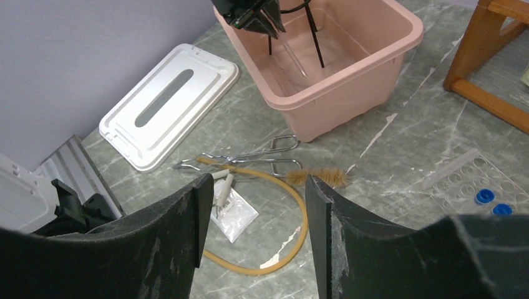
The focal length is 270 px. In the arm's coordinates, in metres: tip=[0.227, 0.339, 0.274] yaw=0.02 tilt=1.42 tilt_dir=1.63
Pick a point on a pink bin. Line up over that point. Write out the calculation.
Pink bin: at (349, 93)
Spot straight below the gripper: (315, 259)
Gap right in the picture ~ 0.074 m
Gap up in the picture ~ 0.190 m
Picture right, in the arm's axes = (cos(yaw), sin(yaw)) = (cos(0.02), sin(0.02)) = (1.000, 0.020)
Picture up, in the arm's axes = (-sin(yaw), cos(yaw)) = (-0.020, 1.000)
Move = gap right * picture right + gap up * picture up = 0.074 * (1.000, 0.020) + 0.190 * (-0.020, 1.000) = (0.070, 0.191) m
New position = tip + move = (0.227, 0.339) + (0.070, 0.191) = (0.297, 0.530) m
Distance to move = sqrt(0.070**2 + 0.191**2) = 0.203 m
Lined up to begin with (within 0.02 m)? 0.203 >= 0.02, so no
